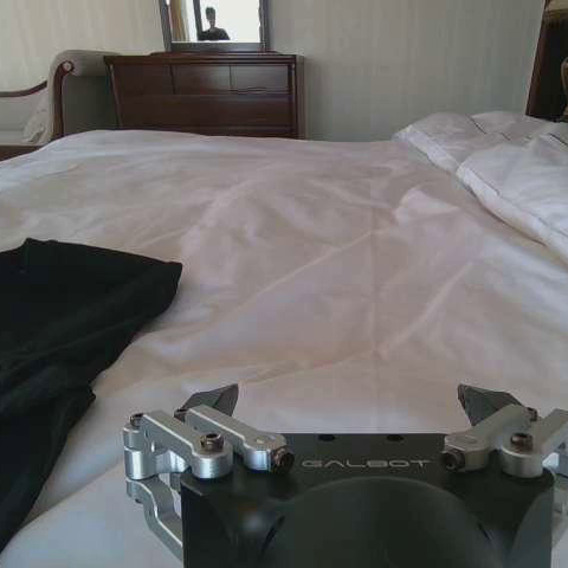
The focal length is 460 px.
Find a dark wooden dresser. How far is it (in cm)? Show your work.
Pixel: (205, 96)
Opposite edges: (112, 92), (301, 95)
Span in pixels = sqrt((301 - 112)^2 + (95 - 92)^2) = 189 px
Actual span: about 116.5 cm
Depth = focal length * actual span / span in pixels = 460 * 116.5 / 189 = 283.5 cm
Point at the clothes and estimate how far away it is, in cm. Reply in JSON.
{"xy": [37, 321], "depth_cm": 44.1}
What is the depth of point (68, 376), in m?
0.329
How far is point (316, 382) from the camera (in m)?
0.341
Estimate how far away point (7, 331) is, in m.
0.424
